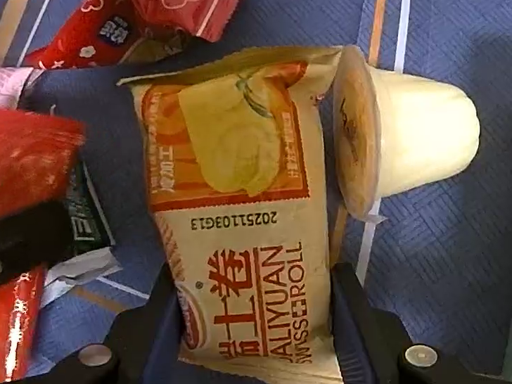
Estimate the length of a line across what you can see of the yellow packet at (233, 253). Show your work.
Actual size ≈ 8.5 cm
Edge pixels: (230, 55), (235, 373)
Size in the image = √((235 − 230)² + (373 − 55)²) = 318 px
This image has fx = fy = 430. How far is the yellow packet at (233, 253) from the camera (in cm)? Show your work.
Distance from the camera = focal length × actual size ÷ size in the image = 430 × 8.5 ÷ 318 = 11.5 cm
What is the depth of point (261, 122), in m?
0.106
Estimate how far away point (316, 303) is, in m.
0.102
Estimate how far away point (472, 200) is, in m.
0.119
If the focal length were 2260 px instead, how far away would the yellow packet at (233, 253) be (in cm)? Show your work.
Distance from the camera = focal length × actual size ÷ size in the image = 2260 × 8.5 ÷ 318 = 60.4 cm
